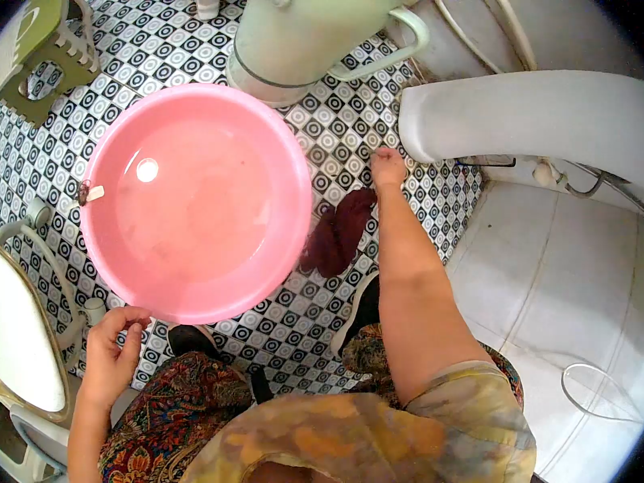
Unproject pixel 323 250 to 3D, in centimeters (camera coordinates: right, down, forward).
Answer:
(0.3, 1.8, 49.3)

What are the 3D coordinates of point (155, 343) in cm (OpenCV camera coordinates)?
(-33.4, 20.4, 38.4)

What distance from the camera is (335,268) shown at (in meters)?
0.513

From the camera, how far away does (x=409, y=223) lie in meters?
0.336

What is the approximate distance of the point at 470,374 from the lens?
147 millimetres

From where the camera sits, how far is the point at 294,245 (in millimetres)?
370

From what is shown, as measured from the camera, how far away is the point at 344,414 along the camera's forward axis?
18.9 centimetres

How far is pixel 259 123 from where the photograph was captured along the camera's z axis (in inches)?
13.52

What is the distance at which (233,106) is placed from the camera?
30.6cm

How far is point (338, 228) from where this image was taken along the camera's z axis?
0.497 m

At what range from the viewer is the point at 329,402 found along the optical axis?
209 millimetres

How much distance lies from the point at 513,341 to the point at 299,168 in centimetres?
58.5

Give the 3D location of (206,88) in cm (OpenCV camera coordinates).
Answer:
(-15.5, -21.3, 26.5)
